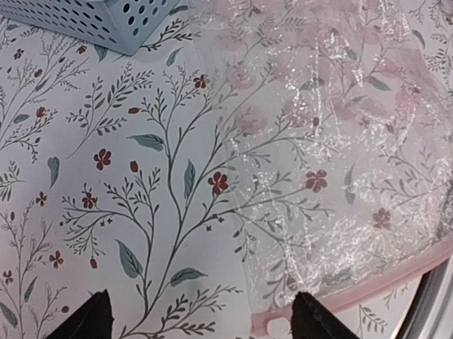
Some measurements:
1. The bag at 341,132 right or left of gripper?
Right.
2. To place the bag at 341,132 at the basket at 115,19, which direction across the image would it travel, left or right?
Left.
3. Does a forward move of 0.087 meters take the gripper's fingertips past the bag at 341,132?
No.
